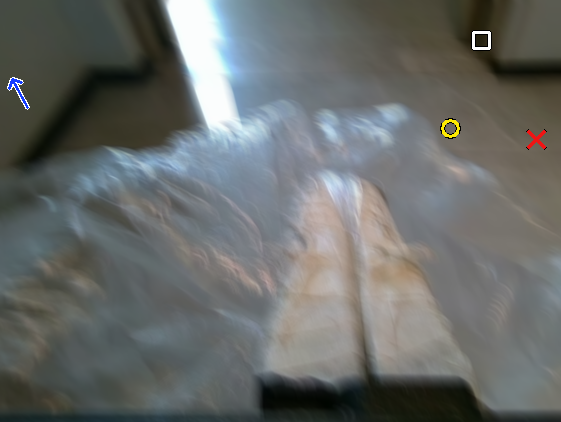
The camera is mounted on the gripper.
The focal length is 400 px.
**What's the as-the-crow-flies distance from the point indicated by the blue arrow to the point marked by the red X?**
143.5 centimeters

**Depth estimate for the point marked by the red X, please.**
103.3 centimeters

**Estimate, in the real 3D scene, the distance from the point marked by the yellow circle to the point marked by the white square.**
42.0 centimeters

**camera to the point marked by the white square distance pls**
127.6 centimeters

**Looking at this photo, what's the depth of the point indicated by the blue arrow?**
111.6 centimeters

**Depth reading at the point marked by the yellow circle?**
110.3 centimeters

